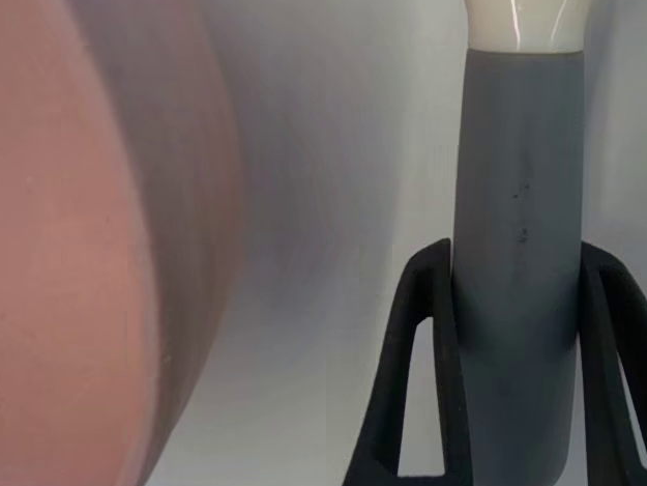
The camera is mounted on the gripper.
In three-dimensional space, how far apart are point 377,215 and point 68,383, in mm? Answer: The distance is about 76 mm.
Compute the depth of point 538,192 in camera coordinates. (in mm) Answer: Estimated at 101 mm.
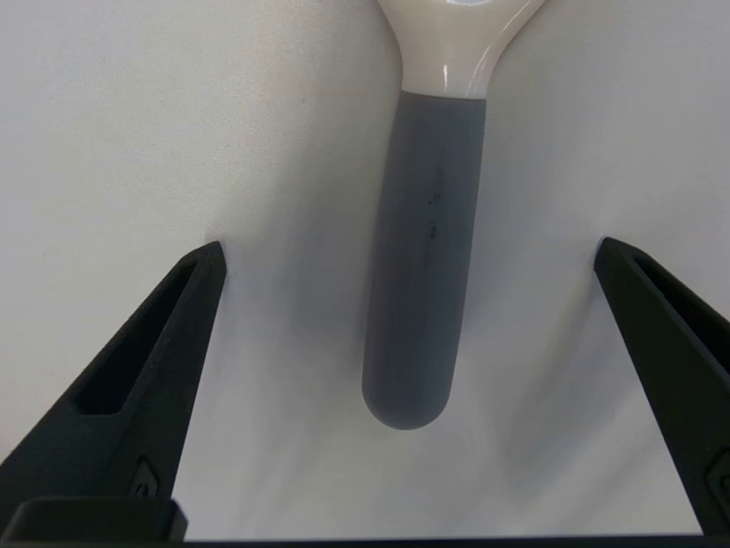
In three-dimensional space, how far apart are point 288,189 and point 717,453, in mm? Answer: The distance is about 99 mm.
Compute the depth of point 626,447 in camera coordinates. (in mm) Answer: Estimated at 155 mm.
